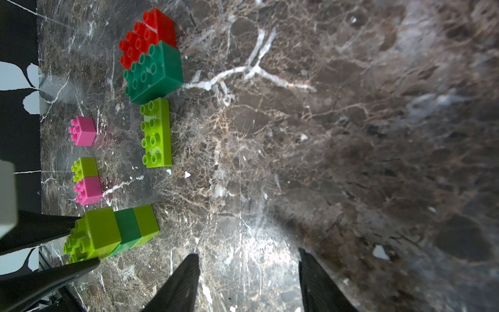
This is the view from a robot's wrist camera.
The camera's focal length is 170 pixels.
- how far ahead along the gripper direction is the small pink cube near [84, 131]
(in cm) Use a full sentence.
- The along-axis distance from the fingertips to the small pink cube near [84, 131] works out to 19.3 centimeters.
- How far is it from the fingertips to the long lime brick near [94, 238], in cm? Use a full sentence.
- Distance from the claw tips to the long lime brick near [94, 238] is estimated at 12.9 centimeters.
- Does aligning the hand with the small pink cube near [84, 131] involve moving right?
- No
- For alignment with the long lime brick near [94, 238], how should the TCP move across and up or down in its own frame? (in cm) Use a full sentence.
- In the gripper's own frame, pointing the fingers straight at the long lime brick near [94, 238] calls for a shift of 12.2 centimeters left and 2.5 centimeters down.
